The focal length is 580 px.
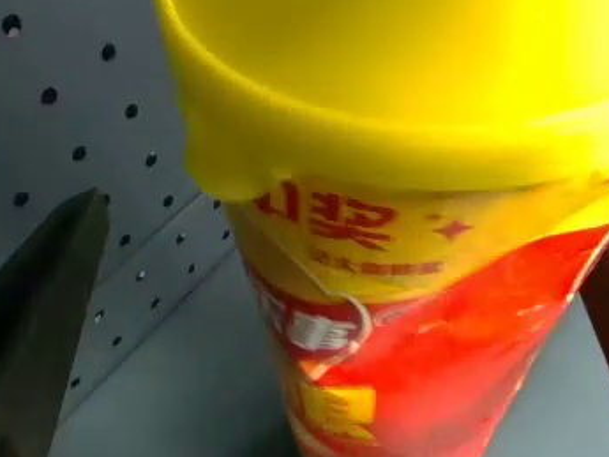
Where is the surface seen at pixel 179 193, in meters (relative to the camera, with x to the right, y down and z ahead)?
(-0.054, -0.015, 0.249)

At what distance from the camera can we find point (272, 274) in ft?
0.30

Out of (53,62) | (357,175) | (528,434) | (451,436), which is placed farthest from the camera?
(528,434)

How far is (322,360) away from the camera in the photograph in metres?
0.11

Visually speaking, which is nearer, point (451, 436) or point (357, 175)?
point (357, 175)

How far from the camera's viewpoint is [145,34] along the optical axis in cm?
19.8

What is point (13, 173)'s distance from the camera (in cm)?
18.2

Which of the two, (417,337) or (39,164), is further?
(39,164)

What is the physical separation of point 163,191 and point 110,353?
0.08 meters

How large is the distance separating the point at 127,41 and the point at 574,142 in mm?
170

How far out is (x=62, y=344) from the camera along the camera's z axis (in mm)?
98

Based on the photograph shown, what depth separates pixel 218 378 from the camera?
0.853 feet

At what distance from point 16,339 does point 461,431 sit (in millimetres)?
100

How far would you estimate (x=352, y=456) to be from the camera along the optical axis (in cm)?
14.4

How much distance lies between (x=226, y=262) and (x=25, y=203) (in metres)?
0.12

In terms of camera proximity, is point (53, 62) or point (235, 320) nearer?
point (53, 62)

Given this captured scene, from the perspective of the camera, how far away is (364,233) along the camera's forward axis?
7.2cm

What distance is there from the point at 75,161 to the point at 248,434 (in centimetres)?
13.2

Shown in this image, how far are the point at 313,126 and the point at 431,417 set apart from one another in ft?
0.28

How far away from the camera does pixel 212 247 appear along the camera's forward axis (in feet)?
0.95

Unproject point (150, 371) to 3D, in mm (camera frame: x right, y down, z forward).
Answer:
(-72, 67, 266)

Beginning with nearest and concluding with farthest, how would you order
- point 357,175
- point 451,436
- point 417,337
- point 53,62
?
point 357,175 < point 417,337 < point 451,436 < point 53,62

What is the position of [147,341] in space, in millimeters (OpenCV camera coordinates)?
(-76, 55, 276)
